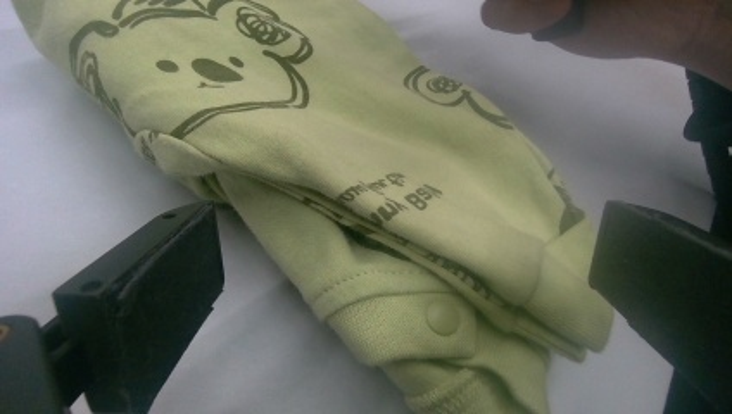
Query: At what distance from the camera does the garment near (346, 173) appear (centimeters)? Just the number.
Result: 9.0
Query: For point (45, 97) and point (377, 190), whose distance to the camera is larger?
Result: point (45, 97)
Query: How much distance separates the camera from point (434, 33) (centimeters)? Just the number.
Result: 26.1
